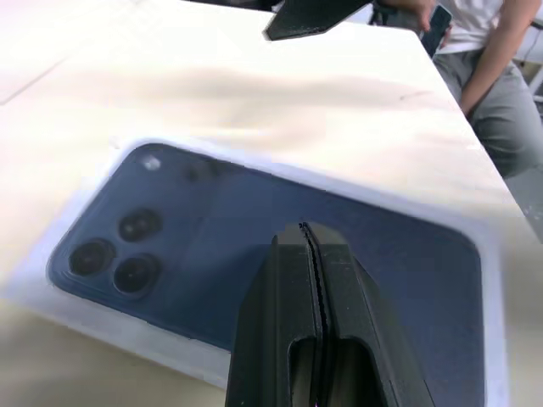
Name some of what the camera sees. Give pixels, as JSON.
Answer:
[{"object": "lid", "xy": [280, 229]}]

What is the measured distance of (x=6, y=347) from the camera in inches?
4.34

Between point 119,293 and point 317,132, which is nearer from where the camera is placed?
point 119,293

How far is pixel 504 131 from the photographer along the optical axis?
87.6cm

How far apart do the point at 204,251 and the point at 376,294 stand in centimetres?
6.6

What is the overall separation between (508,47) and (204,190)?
1057mm

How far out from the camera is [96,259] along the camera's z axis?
115mm

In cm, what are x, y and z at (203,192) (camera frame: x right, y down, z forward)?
(-2.7, -0.5, 13.3)

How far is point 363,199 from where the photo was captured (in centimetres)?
13.5

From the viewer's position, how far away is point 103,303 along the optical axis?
0.107 metres

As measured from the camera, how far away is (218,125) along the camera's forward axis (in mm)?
229

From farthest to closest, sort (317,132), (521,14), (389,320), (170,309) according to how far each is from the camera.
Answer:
(521,14) → (317,132) → (170,309) → (389,320)

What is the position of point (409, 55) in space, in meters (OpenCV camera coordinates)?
(0.161, -0.176, 0.389)

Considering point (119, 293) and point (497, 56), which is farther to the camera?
point (497, 56)

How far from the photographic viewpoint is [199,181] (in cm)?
13.7

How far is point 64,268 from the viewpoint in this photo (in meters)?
0.122

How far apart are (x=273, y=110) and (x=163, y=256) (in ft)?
0.557

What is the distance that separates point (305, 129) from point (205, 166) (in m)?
0.118
